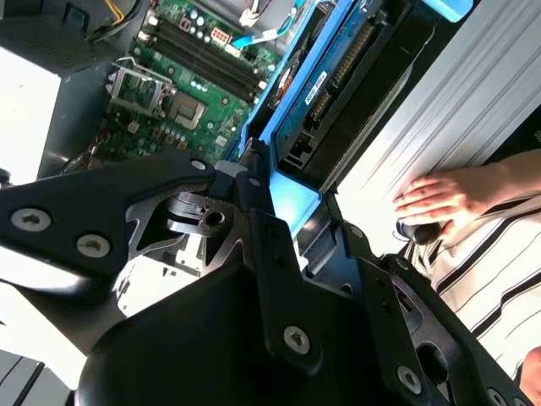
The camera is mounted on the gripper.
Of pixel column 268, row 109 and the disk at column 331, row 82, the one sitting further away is pixel column 268, row 109.
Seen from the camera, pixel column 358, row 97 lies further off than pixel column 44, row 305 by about 71 mm.
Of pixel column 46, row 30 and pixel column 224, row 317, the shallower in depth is pixel column 224, row 317.
